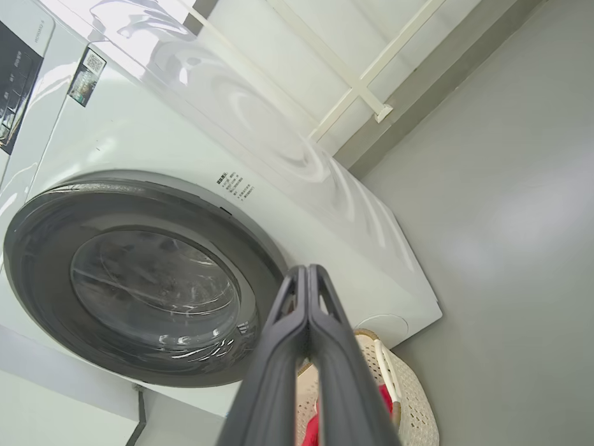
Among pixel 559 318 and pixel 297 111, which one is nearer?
pixel 559 318

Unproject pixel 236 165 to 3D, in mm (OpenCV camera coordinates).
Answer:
(-77, -72, 390)

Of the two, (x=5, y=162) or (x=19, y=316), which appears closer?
(x=5, y=162)

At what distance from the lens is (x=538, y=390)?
0.413m

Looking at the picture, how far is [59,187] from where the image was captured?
0.373 metres

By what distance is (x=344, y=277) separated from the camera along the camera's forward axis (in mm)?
484

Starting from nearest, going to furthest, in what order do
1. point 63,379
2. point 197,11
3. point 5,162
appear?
1. point 5,162
2. point 197,11
3. point 63,379

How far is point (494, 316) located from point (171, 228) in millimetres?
537

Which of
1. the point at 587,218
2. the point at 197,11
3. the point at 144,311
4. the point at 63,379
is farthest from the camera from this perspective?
the point at 63,379

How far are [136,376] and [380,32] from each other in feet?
4.056

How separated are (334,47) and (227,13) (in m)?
0.381

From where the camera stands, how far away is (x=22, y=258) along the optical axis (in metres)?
0.420

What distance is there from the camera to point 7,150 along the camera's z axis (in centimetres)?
36.1

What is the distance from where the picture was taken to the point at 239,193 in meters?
0.409

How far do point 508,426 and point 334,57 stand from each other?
1074mm

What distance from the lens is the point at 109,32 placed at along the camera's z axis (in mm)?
357

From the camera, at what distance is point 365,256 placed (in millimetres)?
477

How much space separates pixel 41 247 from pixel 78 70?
0.853 ft

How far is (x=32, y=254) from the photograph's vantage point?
1.409 feet

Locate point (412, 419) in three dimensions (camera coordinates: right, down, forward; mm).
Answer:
(144, 246, 386)

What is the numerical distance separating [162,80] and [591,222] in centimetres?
66.3

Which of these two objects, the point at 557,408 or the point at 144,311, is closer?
the point at 557,408

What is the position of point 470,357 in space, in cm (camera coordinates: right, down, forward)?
(29.1, 22.6, 51.9)
